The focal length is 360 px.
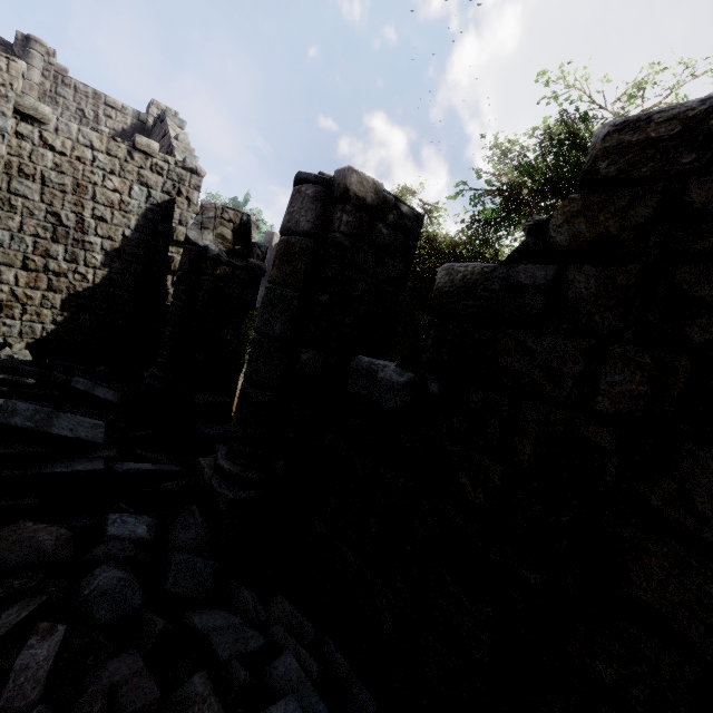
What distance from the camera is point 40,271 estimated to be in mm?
10125

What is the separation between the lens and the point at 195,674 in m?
2.47

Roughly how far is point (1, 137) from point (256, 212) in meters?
30.8

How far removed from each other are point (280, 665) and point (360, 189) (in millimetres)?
4453

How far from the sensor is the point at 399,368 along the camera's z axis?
3281 millimetres

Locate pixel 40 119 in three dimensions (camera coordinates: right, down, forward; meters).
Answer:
(-8.36, -6.27, 9.44)

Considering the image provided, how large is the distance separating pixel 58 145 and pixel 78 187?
3.53 feet

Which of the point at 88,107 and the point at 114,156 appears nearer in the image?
the point at 114,156

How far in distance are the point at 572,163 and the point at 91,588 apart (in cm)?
585

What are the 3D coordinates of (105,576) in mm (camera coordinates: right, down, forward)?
(-2164, 1895, 3070)

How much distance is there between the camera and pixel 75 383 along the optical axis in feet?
23.4

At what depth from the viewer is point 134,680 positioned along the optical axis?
241 cm

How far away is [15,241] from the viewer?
968 centimetres

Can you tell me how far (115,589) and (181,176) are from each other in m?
12.3

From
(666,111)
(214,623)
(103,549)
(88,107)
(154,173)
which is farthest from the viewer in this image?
(88,107)

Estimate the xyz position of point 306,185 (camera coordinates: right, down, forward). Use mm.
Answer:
(-572, -1973, 4113)

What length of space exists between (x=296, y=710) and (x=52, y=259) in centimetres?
1254

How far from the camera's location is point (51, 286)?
10344 mm

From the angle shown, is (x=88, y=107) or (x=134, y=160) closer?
(x=134, y=160)

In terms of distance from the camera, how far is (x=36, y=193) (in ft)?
31.9

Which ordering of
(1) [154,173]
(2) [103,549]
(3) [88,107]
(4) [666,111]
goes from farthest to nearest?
(3) [88,107] > (1) [154,173] > (2) [103,549] > (4) [666,111]

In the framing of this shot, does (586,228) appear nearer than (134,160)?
Yes

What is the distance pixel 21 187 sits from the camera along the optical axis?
31.3 feet
